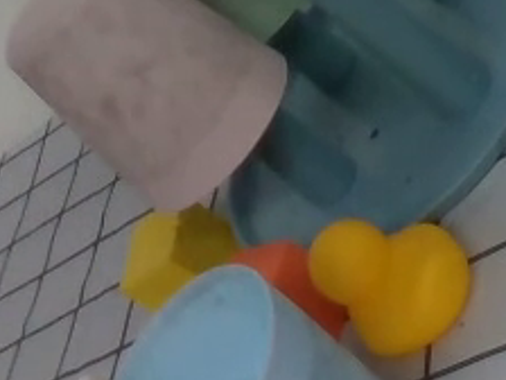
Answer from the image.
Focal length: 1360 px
If the yellow duck is towed to the right on screen, is it being pulled toward the yellow block at (172, 249)? Answer in JSON. -> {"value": "no"}
In a right-to-left scan of the image, is the yellow duck met after or before the midpoint? Answer in JSON. -> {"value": "before"}
